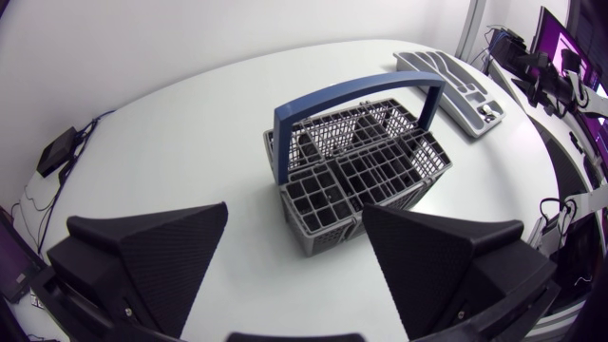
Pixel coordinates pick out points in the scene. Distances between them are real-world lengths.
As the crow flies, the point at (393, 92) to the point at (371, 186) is four hundred two millimetres.
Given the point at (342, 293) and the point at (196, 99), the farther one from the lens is the point at (196, 99).
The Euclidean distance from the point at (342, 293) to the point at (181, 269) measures two hundred sixty-five millimetres.
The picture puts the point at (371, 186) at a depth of two hundred twenty-nine millimetres.
